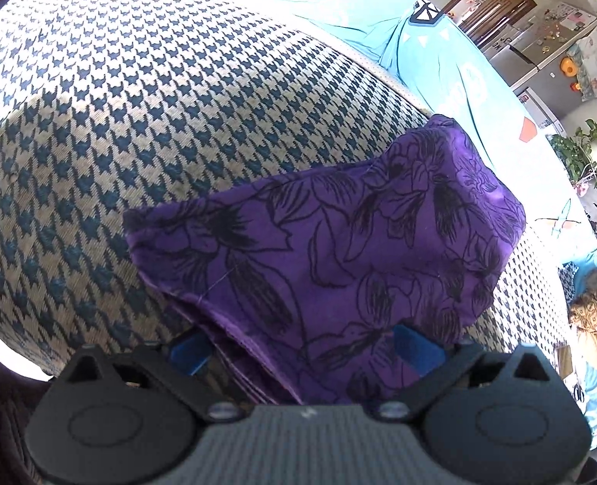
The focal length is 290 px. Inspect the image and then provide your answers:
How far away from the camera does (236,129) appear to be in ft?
0.76

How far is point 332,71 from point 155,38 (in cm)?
23.9

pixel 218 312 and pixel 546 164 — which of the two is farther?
pixel 546 164

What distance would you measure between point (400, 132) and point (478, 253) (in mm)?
198

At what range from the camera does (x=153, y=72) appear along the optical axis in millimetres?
213

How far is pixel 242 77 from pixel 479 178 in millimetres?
326

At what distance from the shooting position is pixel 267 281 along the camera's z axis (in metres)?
0.17

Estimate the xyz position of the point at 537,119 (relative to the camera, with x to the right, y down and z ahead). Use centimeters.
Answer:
(166.0, -89.7, 135.3)

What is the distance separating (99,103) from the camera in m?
0.17

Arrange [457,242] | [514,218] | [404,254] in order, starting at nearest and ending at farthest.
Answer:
1. [404,254]
2. [457,242]
3. [514,218]

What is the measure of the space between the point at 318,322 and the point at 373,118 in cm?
28.5

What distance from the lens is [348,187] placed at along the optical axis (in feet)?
0.71

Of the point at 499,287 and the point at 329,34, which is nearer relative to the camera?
the point at 499,287

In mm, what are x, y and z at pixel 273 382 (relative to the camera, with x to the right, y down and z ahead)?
(-15, 81, 153)

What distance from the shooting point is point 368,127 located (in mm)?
329

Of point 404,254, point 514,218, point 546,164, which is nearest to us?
point 404,254

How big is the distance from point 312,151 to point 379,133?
0.12 metres

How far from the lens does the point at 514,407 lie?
4.8cm

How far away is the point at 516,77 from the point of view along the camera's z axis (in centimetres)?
153.7

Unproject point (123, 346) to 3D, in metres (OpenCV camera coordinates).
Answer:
(-0.097, 0.055, 0.129)

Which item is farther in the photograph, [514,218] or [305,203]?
[514,218]

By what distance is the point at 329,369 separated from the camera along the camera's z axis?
0.17 meters

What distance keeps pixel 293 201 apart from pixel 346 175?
5.4cm
